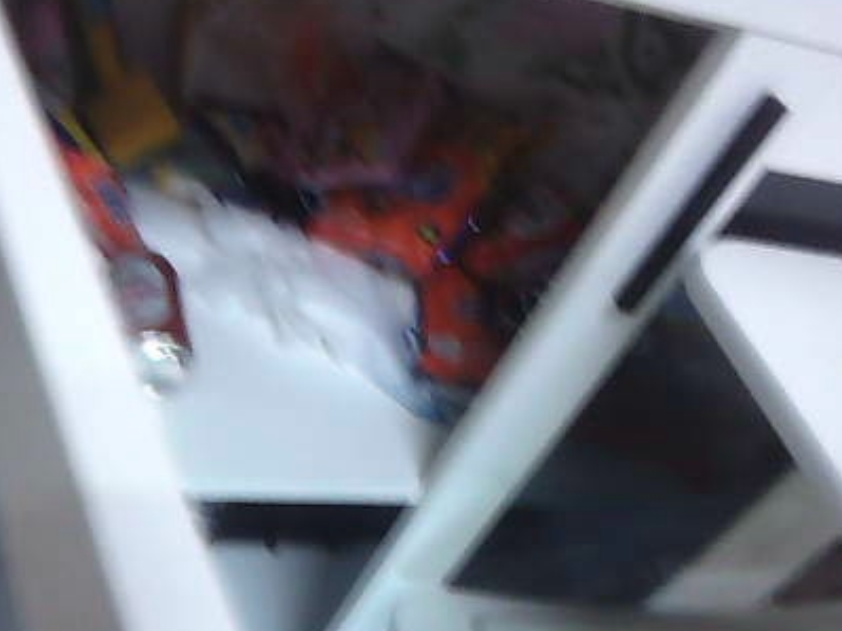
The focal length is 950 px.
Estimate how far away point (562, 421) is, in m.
0.685
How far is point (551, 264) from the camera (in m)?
0.828
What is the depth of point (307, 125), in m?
0.955
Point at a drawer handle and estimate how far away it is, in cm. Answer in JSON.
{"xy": [771, 108], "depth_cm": 49.3}
